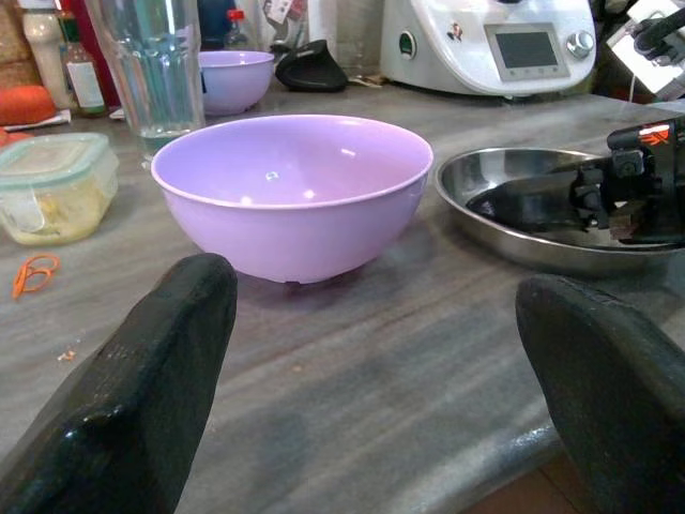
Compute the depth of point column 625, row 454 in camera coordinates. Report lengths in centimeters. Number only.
6.5
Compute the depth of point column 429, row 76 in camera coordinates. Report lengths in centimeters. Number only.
61.6
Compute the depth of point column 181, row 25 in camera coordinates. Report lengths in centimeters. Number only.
33.4
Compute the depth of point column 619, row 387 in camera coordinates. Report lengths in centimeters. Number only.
6.6
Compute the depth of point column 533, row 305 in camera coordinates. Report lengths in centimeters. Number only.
9.4
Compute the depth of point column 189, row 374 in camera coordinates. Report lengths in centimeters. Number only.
7.1
